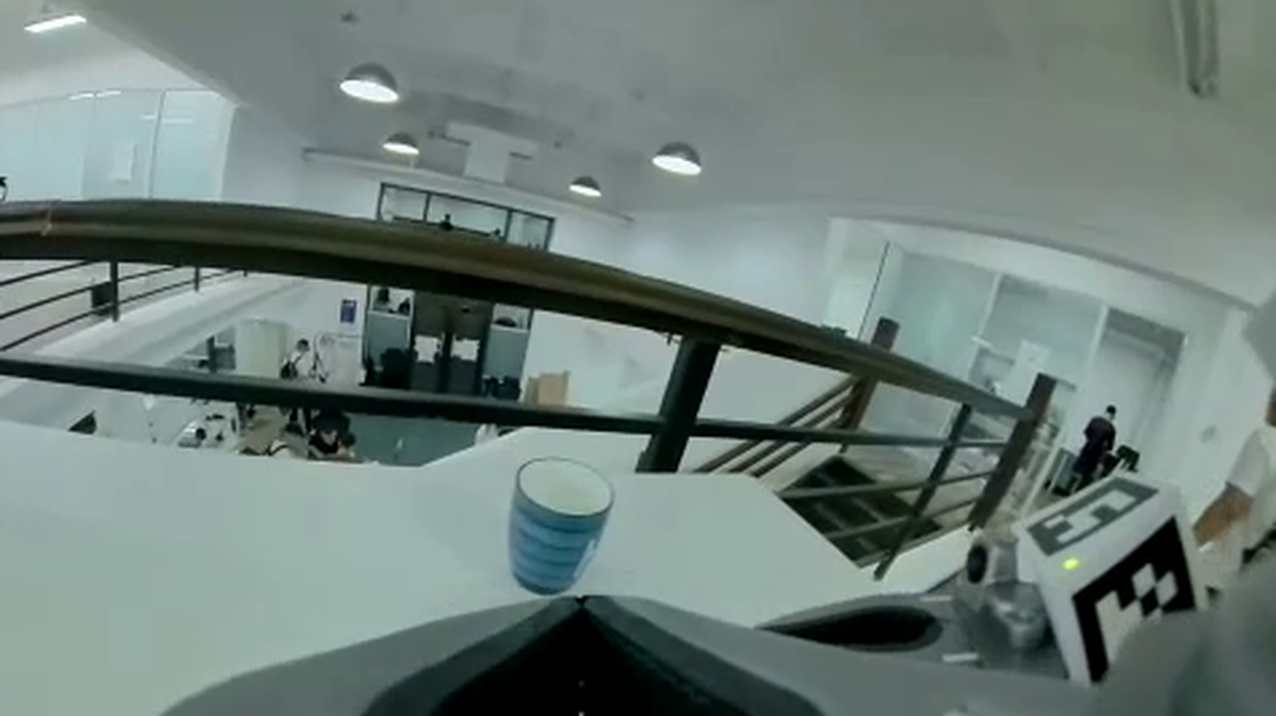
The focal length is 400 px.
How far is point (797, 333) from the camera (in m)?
0.68
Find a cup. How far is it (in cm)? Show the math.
Position in the image: (556, 526)
Edges: (511, 523), (602, 531)
Size in pixels = √((602 - 511)² + (531 - 523)²) = 91 px
Actual size ≈ 6.9 cm
Depth = focal length · actual size / size in pixels = 400 · 6.9 / 91 = 30.3 cm
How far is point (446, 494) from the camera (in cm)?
40.5
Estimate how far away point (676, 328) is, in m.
0.60
